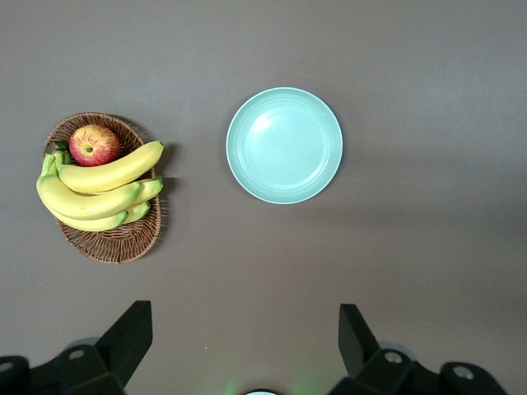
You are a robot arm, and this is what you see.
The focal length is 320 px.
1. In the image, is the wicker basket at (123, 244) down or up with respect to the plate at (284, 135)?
Down.
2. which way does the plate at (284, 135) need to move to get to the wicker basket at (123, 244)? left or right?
Left.
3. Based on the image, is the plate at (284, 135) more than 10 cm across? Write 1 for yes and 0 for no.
1
